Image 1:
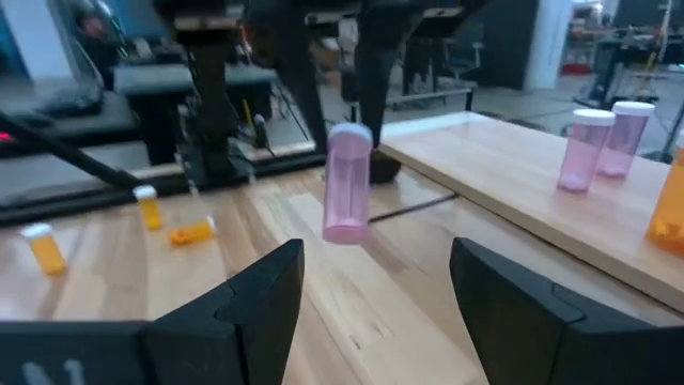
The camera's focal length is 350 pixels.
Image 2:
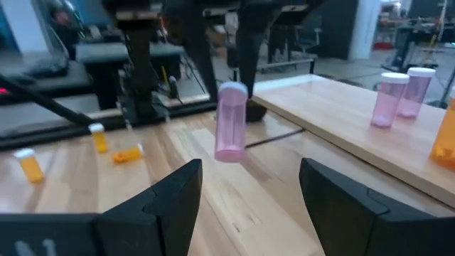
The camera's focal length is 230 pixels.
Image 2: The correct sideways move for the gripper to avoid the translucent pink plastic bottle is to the left.
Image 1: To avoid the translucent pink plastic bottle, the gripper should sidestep left.
